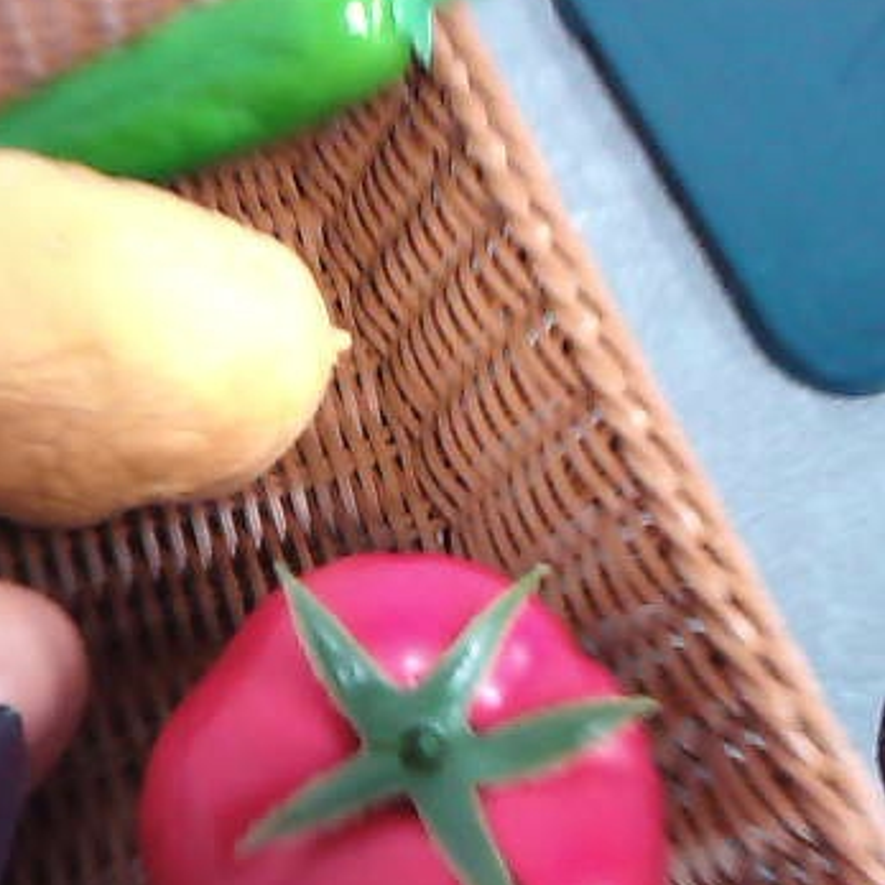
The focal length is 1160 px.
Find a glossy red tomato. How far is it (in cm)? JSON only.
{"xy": [406, 837], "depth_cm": 15.1}
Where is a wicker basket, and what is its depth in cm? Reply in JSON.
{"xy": [541, 399], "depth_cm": 22.1}
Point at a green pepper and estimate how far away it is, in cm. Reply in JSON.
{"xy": [136, 98], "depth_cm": 23.8}
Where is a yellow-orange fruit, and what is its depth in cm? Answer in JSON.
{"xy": [42, 337], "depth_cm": 19.0}
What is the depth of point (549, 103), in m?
0.32
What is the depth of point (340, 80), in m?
0.23
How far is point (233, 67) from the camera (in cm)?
23.1
